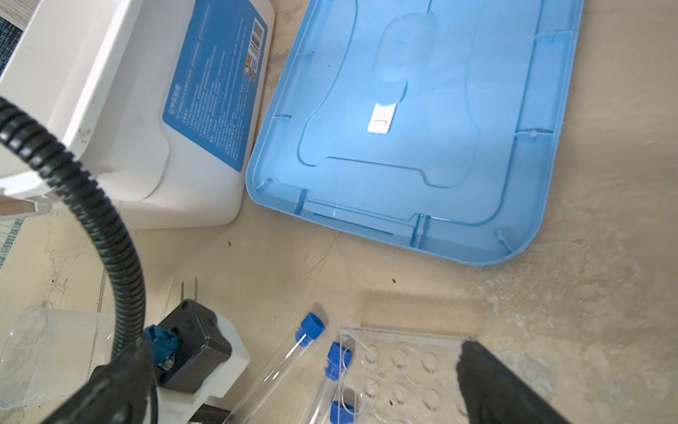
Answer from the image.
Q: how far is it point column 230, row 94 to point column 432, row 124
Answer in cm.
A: 19.2
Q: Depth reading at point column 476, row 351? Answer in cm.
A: 9.5
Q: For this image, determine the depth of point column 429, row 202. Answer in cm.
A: 24.5
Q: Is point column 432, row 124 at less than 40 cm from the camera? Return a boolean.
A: true
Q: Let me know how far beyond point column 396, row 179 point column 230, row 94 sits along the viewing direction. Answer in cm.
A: 4.6
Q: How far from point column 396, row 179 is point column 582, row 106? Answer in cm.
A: 12.7
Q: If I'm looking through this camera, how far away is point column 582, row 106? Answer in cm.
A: 22.6
